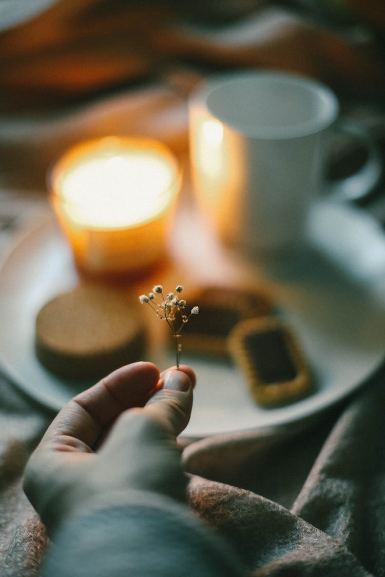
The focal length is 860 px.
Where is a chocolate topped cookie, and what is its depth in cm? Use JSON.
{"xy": [221, 317], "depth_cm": 46.8}
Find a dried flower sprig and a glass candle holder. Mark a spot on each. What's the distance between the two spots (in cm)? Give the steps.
Dried flower sprig: pixel (170, 312), depth ≈ 34.3 cm
Glass candle holder: pixel (116, 202), depth ≈ 52.3 cm
Offset in the image plane ≈ 7.2 cm
Depth offset = 52.3 - 34.3 = 18.0 cm
Straight-line distance = √(offset in the image plane² + depth offset²) = √(7.2² + 18.0²) = 19.4 cm
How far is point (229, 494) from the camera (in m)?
0.361
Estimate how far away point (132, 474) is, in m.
0.304
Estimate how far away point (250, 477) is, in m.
0.392
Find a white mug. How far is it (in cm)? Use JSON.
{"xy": [265, 156], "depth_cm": 48.6}
